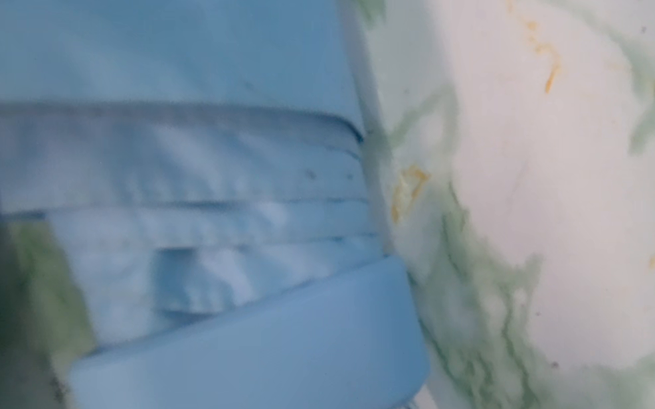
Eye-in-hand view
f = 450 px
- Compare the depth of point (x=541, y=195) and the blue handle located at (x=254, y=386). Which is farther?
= point (x=541, y=195)
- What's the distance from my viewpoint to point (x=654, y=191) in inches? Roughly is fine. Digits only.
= 3
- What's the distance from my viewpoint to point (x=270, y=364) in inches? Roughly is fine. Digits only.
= 3
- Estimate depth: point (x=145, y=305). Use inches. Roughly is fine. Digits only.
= 3
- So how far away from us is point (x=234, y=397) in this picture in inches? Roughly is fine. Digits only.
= 3
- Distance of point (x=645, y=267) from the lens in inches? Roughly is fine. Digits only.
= 3
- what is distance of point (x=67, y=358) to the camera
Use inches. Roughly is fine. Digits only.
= 4
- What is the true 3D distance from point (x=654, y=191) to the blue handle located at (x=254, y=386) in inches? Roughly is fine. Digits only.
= 3
